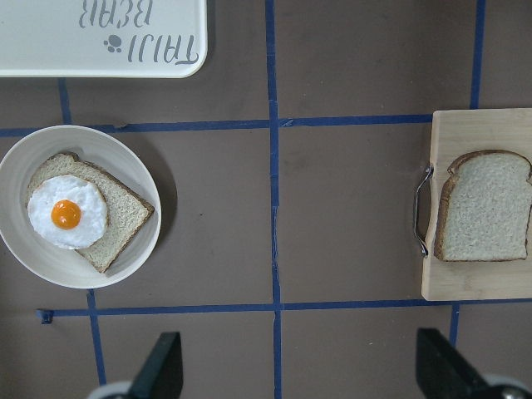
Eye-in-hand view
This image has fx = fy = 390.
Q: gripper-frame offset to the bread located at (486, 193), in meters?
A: right 0.24 m, up 0.03 m, forward 0.30 m
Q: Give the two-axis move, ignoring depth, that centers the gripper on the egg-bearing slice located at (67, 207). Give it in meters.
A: left 0.25 m, up 0.02 m
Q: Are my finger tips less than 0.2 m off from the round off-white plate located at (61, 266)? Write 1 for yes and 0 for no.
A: 0
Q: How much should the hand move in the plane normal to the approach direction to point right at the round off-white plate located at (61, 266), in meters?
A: left 0.27 m, down 0.06 m
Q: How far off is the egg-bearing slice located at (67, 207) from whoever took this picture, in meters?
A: 0.45 m
